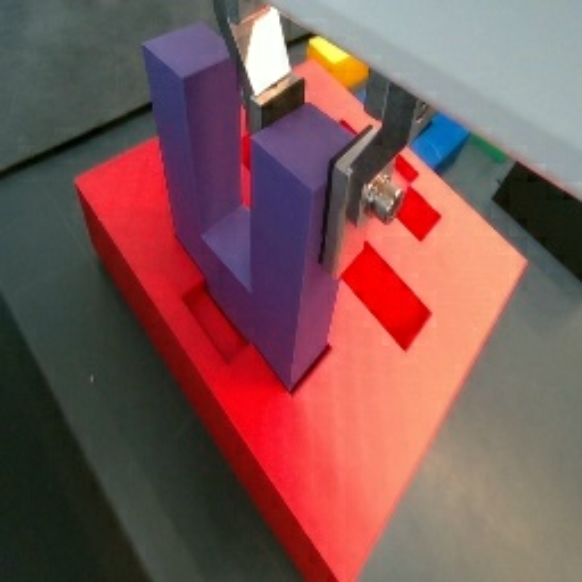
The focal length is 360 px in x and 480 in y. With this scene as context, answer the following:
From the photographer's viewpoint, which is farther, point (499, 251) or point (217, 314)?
point (499, 251)

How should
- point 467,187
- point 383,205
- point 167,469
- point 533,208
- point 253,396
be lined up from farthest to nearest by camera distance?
point 467,187 > point 533,208 > point 167,469 > point 253,396 > point 383,205

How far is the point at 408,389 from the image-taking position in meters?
0.200

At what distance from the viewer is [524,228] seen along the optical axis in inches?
14.62

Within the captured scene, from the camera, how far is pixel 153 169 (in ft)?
0.779

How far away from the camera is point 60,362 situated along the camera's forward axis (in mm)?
223

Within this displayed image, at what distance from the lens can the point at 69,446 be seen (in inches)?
6.86

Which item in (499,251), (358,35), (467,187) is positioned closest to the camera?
(358,35)

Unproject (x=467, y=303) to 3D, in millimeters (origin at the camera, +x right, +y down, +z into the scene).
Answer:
(122, 5, 237)

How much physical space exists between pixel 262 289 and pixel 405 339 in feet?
0.442

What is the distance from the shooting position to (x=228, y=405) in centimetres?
17.7

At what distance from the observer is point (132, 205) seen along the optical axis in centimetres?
22.1

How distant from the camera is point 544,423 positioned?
270 millimetres

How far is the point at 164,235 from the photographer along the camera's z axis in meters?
0.215

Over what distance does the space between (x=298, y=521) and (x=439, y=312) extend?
135 mm

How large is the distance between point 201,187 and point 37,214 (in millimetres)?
174

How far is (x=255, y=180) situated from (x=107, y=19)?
0.273 metres

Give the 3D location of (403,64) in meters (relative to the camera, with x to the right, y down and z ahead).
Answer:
(0.023, -0.033, 0.069)

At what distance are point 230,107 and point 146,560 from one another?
0.178 metres

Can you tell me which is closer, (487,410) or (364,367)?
(364,367)

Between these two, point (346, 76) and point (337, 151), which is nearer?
point (337, 151)

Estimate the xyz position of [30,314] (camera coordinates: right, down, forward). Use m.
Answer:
(-0.167, 0.011, 0.233)

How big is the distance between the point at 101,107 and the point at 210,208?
0.198m
